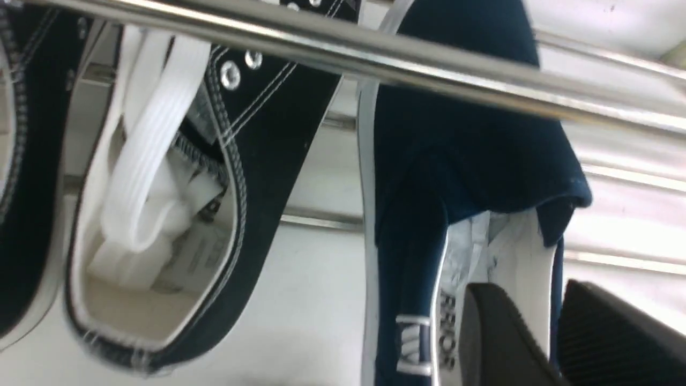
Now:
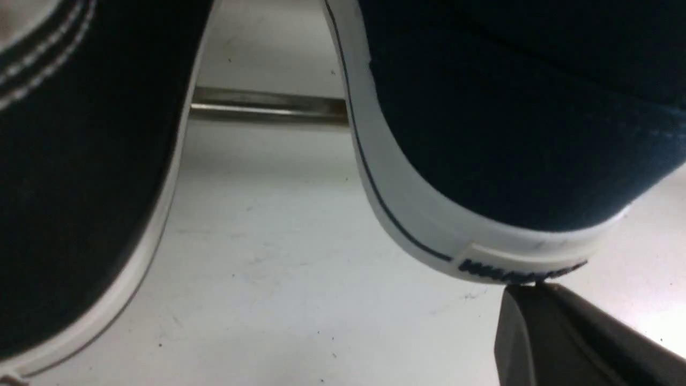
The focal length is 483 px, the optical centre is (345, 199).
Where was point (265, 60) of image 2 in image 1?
[321, 147]
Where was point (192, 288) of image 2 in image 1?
[248, 314]
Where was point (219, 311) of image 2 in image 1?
[262, 332]
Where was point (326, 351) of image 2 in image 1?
[327, 370]
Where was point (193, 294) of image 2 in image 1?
[248, 318]
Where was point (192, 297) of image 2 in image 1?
[247, 320]
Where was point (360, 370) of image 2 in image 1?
out of view
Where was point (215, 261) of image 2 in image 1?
[265, 298]
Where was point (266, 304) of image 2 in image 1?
[293, 332]
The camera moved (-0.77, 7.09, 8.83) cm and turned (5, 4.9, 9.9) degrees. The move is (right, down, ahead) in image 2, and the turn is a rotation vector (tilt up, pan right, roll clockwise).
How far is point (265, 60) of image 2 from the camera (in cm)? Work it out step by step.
Match in image 1: (321, 147)
Lens distortion: small
Without the rotation = (321, 147) rotated by (-5, -4.9, -9.9) degrees = (275, 197)
Disparity in y = 197 - 60 = 137 px
Pixels from centre = 197 - 199 = -2 px
Depth = (focal length · move down - pixels from centre · move ahead) / disparity = (483 · 7.09 - (-2) · 8.83) / 137 = (3424.47 - (-17.66)) / 137 = 3442.13 / 137 = 25.1 cm
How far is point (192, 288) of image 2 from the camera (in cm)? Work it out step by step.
Match in image 1: (248, 314)
Lens distortion: small
Without the rotation = (248, 314) rotated by (-5, -4.9, -9.9) degrees = (227, 382)
Disparity in y = 382 - 288 = 94 px
Pixels from centre = 382 - 199 = 183 px
Depth = (focal length · move down - pixels from centre · move ahead) / disparity = (483 · 7.09 - 183 · 8.83) / 94 = (3424.47 - 1615.89) / 94 = 1808.58 / 94 = 19.2 cm
